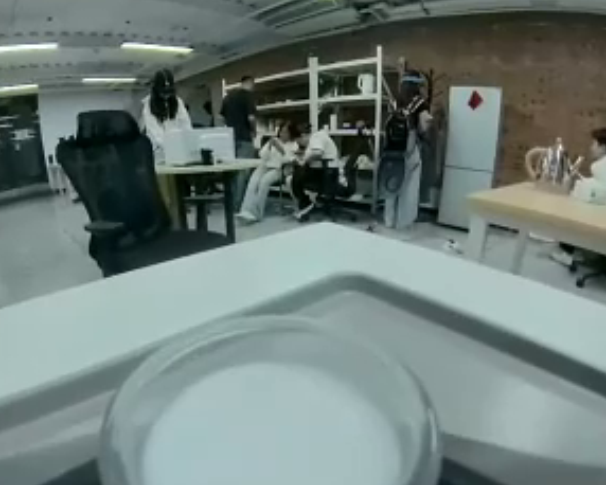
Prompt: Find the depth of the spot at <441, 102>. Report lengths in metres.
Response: 2.55

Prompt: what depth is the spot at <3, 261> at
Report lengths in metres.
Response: 1.85

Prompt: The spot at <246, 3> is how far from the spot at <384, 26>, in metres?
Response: 1.40

